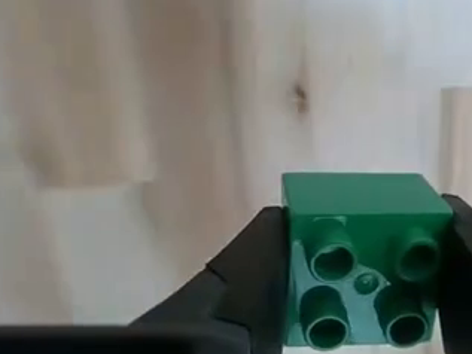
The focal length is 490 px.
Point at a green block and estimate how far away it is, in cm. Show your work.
Location: (364, 262)
Edge pixels: (367, 173), (367, 344)
Apparent size = 344 - 173 = 171 px
Actual size: about 3.4 cm
Depth = focal length * actual size / apparent size = 490 * 3.4 / 171 = 9.7 cm
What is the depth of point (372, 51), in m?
0.168
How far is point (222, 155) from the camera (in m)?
0.179
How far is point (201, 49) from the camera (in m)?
0.164
